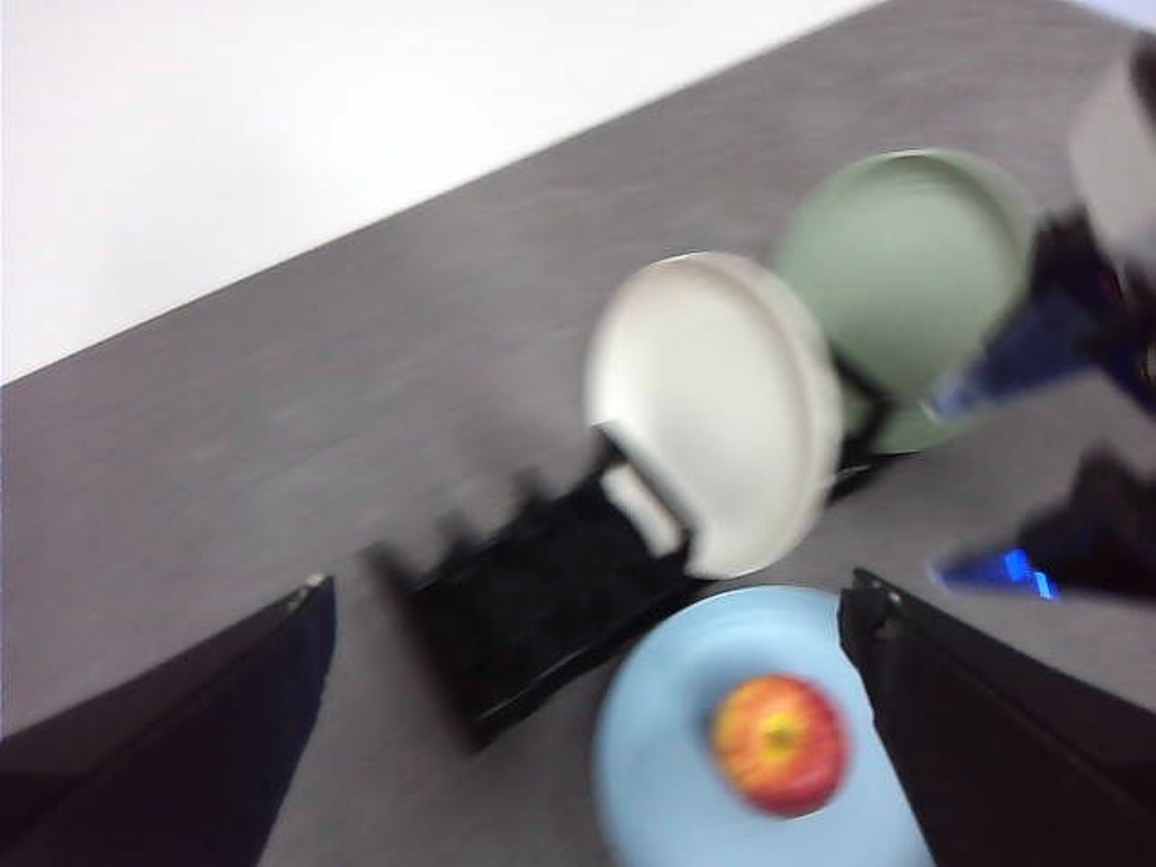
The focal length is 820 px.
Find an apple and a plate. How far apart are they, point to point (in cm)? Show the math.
Apple: at (781, 745), depth ≈ 43.0 cm
Plate: at (660, 770), depth ≈ 48.6 cm
Difference in the image plane ≈ 6.9 cm
Depth difference = 48.6 - 43.0 = 5.6 cm
Straight-line distance = sqrt(difference in the image plane^2 + depth difference^2) = sqrt(6.9^2 + 5.6^2) = 8.9 cm
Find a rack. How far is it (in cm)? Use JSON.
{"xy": [542, 605], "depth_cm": 54.0}
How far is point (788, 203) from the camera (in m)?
0.798
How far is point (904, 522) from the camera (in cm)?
56.6
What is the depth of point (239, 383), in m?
0.728
